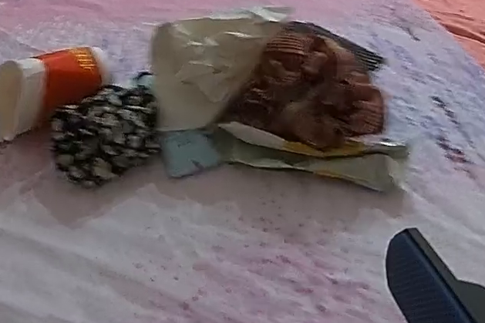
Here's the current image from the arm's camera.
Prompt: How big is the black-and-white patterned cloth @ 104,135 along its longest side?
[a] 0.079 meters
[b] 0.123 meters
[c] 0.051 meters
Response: a

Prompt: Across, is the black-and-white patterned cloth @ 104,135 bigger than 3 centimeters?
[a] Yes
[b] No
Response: a

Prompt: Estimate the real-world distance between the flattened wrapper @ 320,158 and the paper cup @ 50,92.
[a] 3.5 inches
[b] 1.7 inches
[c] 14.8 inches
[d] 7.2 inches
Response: d

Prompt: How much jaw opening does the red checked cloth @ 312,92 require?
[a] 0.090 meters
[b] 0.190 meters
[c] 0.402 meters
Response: a

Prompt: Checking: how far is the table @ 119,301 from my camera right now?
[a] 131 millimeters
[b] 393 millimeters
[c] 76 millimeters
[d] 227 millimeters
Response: d

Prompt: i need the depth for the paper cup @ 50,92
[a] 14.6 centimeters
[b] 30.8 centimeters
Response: b

